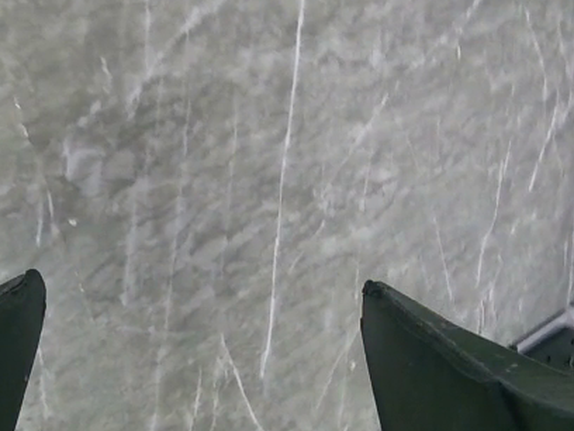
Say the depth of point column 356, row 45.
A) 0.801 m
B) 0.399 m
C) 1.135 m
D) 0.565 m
B
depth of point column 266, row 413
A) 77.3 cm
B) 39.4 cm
B
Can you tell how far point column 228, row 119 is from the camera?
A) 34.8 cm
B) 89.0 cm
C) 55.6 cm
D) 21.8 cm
A
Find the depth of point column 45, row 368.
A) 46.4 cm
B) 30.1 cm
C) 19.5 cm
B
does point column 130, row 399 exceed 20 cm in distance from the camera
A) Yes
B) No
A
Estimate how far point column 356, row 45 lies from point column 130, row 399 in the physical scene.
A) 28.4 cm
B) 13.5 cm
A
